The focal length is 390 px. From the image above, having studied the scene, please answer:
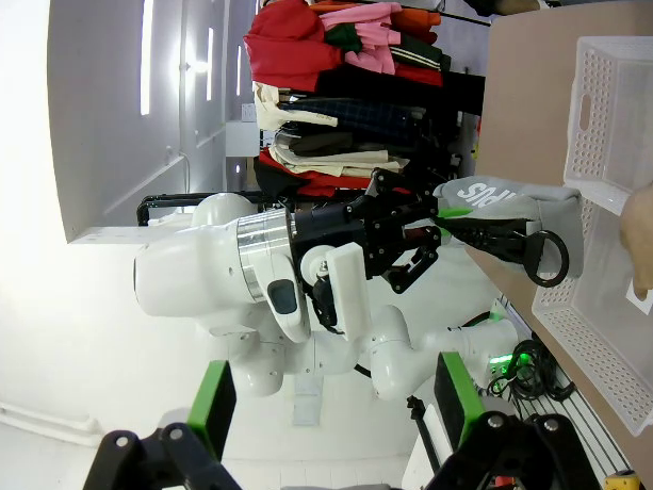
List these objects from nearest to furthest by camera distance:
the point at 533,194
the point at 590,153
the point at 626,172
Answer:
1. the point at 533,194
2. the point at 626,172
3. the point at 590,153

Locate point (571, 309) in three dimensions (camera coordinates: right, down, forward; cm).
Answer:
(39.9, 10.3, 53.7)

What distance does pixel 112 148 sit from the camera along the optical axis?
244.3 centimetres

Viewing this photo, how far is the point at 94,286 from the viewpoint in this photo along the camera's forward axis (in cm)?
199.7

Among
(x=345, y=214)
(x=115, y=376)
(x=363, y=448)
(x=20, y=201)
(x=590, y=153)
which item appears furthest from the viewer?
(x=363, y=448)

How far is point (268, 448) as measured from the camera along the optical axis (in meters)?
2.632

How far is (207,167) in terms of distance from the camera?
5185 millimetres

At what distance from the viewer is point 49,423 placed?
2433 mm

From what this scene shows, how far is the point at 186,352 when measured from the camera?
2.197 metres

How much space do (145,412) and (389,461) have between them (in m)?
1.960

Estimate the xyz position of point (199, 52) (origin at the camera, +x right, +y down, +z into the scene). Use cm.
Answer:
(-165.7, -251.9, 445.6)

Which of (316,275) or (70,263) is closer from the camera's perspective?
(316,275)

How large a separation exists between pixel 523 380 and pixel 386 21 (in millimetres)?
1560

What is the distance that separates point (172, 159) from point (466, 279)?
3216 millimetres

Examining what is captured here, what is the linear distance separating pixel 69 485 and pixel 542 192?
3.545 metres

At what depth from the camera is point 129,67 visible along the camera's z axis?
101.39 inches

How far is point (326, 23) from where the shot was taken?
156.4cm

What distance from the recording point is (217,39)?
17.082ft

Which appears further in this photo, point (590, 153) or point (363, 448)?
point (363, 448)

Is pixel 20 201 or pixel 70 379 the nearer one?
pixel 20 201

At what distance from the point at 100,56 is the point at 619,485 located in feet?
10.140

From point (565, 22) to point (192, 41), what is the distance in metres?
4.670

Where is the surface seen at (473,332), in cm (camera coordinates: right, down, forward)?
(37.3, 22.2, 91.9)
